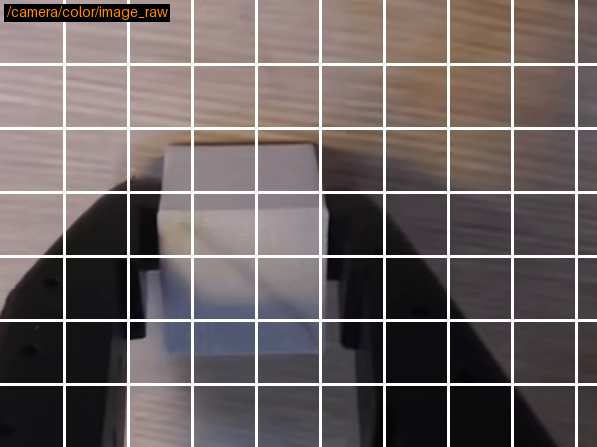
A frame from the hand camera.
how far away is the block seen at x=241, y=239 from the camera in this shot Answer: 114 millimetres, roughly.
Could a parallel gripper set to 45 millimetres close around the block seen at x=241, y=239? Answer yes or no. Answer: Yes
